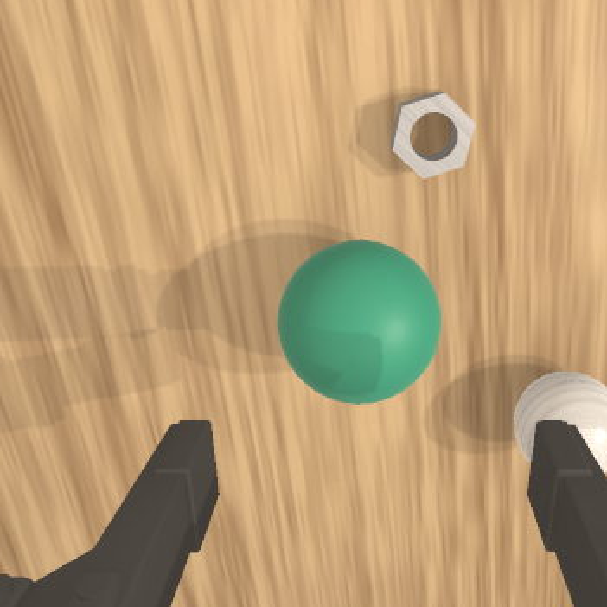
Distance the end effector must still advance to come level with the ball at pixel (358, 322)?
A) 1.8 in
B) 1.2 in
A
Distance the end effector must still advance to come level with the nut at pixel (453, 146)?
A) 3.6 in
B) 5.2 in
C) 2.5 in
A
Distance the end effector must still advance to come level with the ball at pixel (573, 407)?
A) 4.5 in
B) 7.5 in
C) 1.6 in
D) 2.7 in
D
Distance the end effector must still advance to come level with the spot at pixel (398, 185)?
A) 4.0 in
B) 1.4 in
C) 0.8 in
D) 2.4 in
A
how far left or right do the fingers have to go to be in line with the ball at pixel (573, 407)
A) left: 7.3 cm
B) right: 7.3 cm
B
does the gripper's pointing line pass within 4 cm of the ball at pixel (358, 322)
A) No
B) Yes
B
